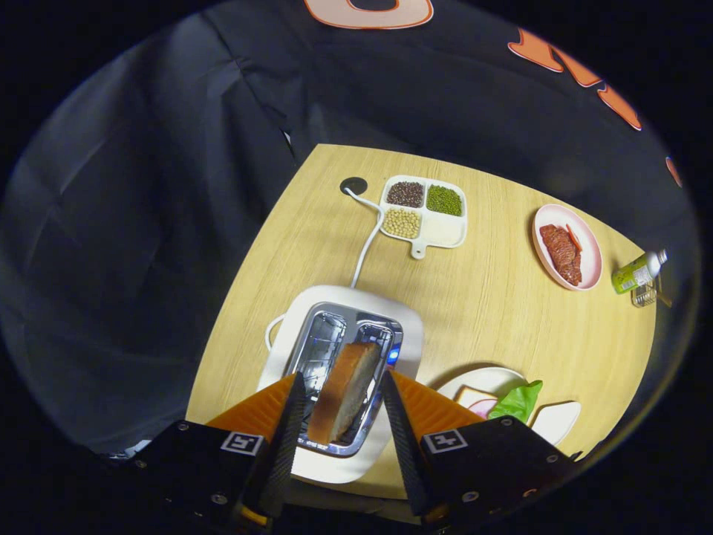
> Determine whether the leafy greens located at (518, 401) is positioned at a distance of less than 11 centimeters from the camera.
No.
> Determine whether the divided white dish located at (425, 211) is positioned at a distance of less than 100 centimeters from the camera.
Yes.
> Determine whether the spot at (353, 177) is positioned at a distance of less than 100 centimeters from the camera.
Yes.
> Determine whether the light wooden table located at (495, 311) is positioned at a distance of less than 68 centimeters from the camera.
Yes.
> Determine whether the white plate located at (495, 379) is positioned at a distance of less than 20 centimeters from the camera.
No.
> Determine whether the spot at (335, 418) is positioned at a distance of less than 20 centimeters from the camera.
Yes.
